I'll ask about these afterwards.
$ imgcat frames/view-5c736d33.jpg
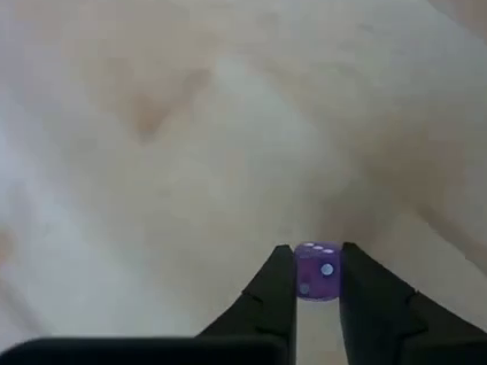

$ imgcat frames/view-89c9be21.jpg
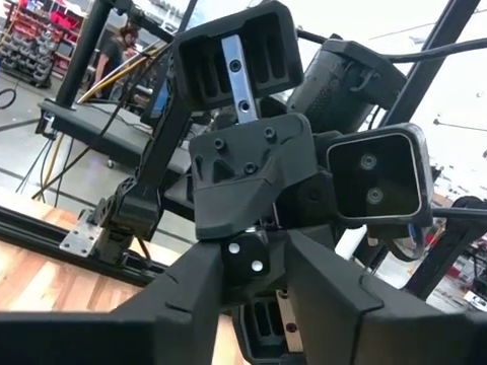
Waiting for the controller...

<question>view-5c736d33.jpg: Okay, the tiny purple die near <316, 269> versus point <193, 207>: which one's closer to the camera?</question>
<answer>the tiny purple die near <316, 269></answer>
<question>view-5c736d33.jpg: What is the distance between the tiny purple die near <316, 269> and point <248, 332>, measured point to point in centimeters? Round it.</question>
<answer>approximately 4 cm</answer>
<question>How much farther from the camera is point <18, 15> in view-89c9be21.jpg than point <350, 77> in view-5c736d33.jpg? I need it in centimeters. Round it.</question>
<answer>446 cm</answer>
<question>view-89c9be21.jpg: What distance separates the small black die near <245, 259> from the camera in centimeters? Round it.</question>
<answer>approximately 10 cm</answer>
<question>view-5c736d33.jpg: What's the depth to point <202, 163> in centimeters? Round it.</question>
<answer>approximately 13 cm</answer>
